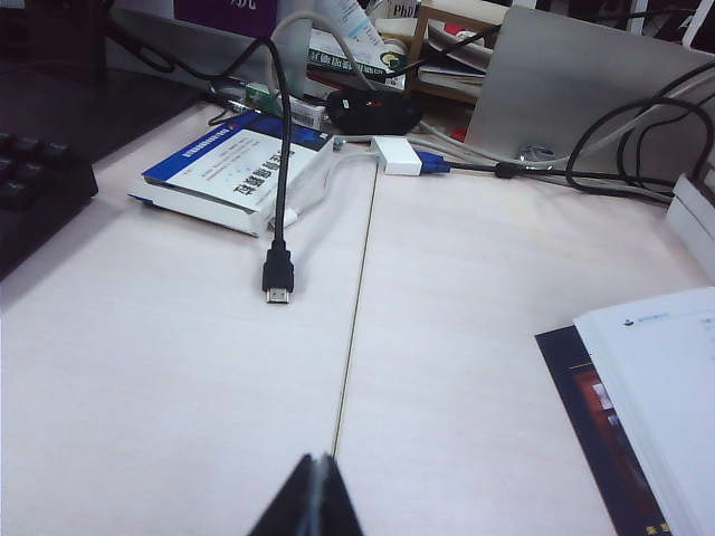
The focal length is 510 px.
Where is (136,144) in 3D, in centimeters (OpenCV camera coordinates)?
(-20.5, -11.1, 45.5)

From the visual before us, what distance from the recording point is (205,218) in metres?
0.367

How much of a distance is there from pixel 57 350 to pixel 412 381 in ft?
0.619

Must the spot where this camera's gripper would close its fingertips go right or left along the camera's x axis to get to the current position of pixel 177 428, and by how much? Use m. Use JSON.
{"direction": "left", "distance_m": 0.080}

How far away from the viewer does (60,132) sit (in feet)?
1.380

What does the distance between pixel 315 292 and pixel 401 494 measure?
0.146 metres

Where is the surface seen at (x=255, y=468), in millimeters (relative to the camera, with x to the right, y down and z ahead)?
(-50, 90, 230)

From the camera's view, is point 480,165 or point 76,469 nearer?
point 76,469

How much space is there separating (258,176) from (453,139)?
0.289 m

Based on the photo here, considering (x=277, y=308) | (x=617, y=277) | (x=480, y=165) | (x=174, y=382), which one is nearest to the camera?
(x=174, y=382)

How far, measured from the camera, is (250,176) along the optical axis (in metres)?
0.402

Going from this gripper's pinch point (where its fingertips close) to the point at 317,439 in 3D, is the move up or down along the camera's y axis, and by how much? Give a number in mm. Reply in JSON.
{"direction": "down", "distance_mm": 45}

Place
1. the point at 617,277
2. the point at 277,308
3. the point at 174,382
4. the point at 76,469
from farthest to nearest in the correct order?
the point at 617,277 > the point at 277,308 > the point at 174,382 > the point at 76,469

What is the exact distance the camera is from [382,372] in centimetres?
29.3

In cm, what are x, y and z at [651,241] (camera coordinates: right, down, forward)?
(28.5, -2.8, 51.0)

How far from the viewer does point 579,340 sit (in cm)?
33.6

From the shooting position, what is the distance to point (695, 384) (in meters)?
0.282

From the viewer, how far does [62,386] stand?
24.4 centimetres

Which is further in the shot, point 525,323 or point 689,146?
point 689,146

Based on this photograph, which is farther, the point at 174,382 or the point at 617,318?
the point at 617,318

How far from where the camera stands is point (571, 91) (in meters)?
0.554

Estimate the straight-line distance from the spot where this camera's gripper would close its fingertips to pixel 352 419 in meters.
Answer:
0.172

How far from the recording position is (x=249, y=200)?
373mm

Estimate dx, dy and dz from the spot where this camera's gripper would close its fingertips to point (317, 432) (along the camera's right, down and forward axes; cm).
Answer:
(-1.5, 4.3, 15.6)

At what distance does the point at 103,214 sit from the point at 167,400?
17.5 cm

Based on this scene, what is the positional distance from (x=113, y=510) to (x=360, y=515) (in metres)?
0.101

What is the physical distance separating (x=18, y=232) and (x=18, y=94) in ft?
0.780
